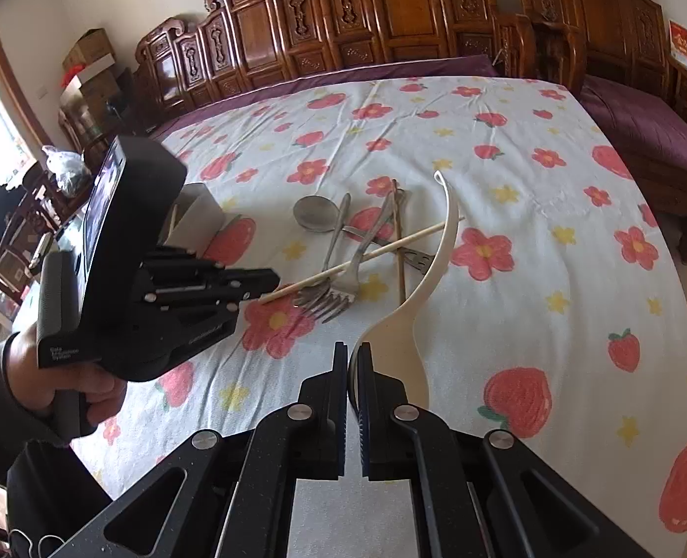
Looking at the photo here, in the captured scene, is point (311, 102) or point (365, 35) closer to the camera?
point (311, 102)

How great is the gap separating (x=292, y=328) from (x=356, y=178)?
19.2 centimetres

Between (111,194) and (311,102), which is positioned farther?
(311,102)

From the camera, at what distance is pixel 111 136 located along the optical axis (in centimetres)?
133.8

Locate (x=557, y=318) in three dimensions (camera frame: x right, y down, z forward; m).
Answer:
(0.158, 0.030, 0.183)

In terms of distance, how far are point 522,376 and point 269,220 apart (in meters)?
0.29

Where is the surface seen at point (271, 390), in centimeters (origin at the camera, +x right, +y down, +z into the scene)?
(-5.4, 8.3, 21.3)

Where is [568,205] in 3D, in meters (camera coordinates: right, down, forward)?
(0.225, -0.074, 0.238)

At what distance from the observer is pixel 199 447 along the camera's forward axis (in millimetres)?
63

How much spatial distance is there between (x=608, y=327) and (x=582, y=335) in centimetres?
2.8

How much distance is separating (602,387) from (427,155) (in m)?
0.30

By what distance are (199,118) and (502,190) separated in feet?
4.68

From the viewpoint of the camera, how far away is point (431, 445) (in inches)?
2.56

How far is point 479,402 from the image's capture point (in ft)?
0.56

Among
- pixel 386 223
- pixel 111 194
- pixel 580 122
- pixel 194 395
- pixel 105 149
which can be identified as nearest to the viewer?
pixel 111 194

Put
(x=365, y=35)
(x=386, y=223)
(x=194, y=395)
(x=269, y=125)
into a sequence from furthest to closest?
(x=365, y=35) → (x=269, y=125) → (x=386, y=223) → (x=194, y=395)

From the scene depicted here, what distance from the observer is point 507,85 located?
0.43 meters

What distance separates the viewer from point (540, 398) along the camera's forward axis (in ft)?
0.51

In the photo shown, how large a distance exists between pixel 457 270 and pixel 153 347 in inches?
8.51

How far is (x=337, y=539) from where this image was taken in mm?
138

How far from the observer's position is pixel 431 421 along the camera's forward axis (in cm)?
7.4

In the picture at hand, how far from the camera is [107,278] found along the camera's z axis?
3.93 inches
